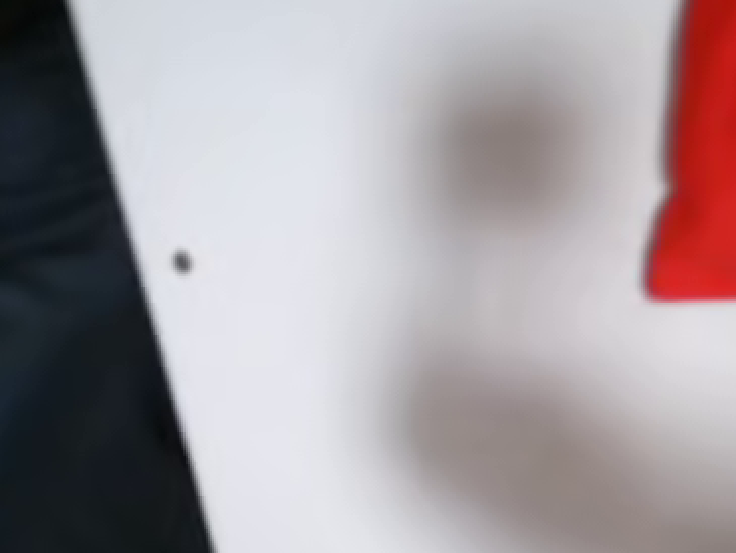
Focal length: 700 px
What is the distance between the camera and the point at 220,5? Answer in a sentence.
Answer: From the lens, the point at 220,5 is about 8.4 inches away.
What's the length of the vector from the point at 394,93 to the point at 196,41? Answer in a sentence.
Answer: Measured in 3D, the distance from the point at 394,93 to the point at 196,41 is 2.6 inches.
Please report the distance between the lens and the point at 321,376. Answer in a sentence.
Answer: In camera coordinates, the point at 321,376 has a depth of 9.1 inches.
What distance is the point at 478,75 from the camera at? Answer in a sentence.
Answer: The camera sees the point at 478,75 at a depth of 7.2 inches.
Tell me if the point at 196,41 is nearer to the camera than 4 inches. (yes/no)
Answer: No.
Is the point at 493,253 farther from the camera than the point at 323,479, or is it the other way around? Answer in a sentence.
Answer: From the camera's viewpoint, the farther of the point at 493,253 and the point at 323,479 is the point at 323,479.
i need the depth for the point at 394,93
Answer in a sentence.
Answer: Looking through the camera, the point at 394,93 is about 7.7 inches away.
